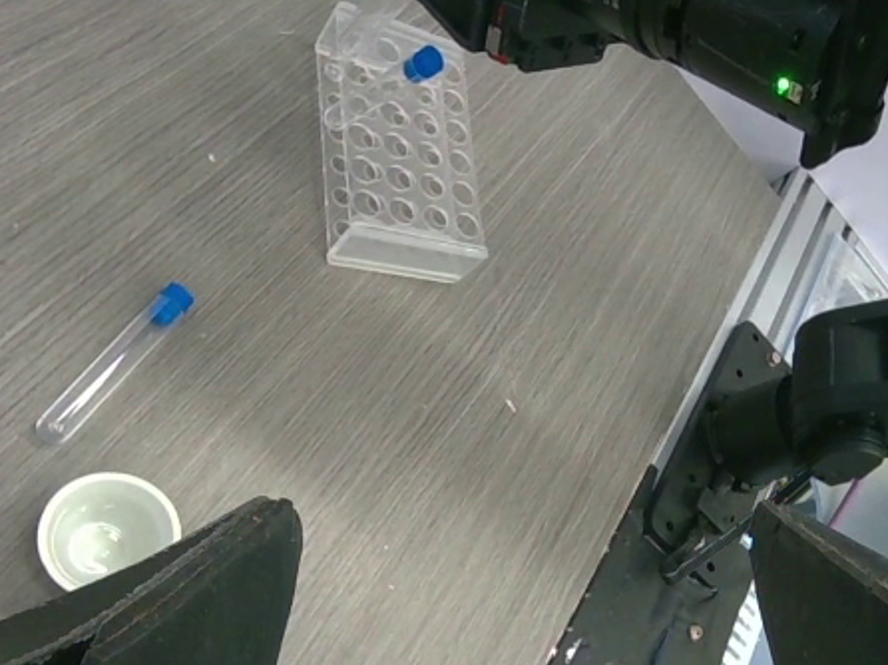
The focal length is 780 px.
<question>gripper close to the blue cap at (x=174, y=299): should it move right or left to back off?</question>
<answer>right</answer>
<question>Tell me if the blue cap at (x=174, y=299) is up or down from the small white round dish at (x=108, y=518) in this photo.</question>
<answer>up</answer>
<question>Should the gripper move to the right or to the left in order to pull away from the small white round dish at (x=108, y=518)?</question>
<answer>right</answer>
